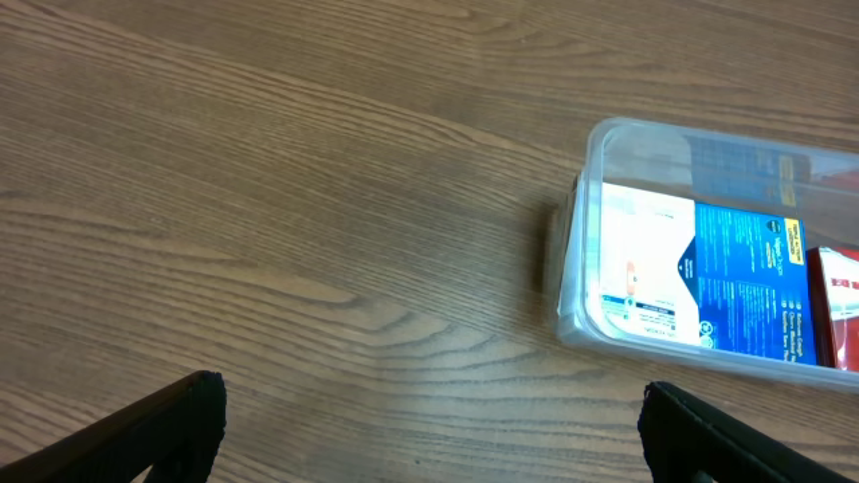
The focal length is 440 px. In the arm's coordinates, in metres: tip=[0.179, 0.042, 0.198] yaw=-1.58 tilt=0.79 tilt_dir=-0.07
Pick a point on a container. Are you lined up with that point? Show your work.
Container: pixel (734, 172)
Where the gripper would land if lowered straight down: (406, 395)
Offset right in the image ≈ 0.209 m
Offset up in the image ≈ 0.139 m
Image right, in the arm's axes = (cos(yaw), sin(yaw)) = (cos(-1.58), sin(-1.58)) = (-0.009, -1.000)
Image up, in the arm's axes = (-sin(yaw), cos(yaw)) = (1.000, -0.009)
Move = offset right × image right + offset up × image up = 0.209 × (-0.009, -1.000) + 0.139 × (1.000, -0.009) = (0.137, -0.210) m
Target = tip + move = (0.179, 0.042) + (0.137, -0.210) = (0.316, -0.168) m
Distance to move = √(0.137² + (-0.210)²) = 0.251 m
Lined up (within 0.02 m)? 0.251 ≥ 0.02, so no
